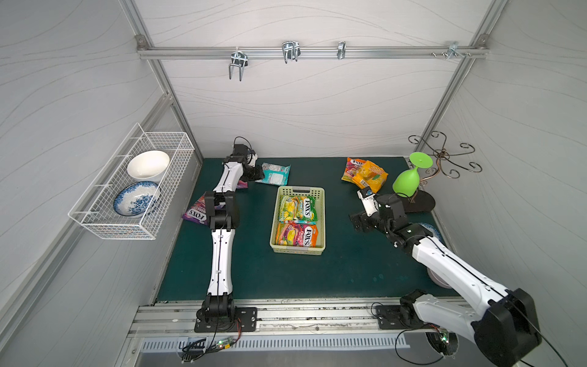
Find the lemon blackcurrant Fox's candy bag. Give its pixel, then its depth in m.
(302, 235), 0.930 m
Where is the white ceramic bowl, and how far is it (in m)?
(143, 165), 0.786 m
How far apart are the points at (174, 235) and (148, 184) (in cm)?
42.9
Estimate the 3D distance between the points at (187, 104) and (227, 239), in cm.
67.3
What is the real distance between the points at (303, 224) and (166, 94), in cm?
79.8
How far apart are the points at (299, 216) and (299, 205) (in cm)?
5.7
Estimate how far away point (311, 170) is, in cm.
117.5
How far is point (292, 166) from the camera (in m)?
1.18
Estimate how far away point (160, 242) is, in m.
0.90
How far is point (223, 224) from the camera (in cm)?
71.1
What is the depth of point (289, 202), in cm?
100.9
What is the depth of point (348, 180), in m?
1.15
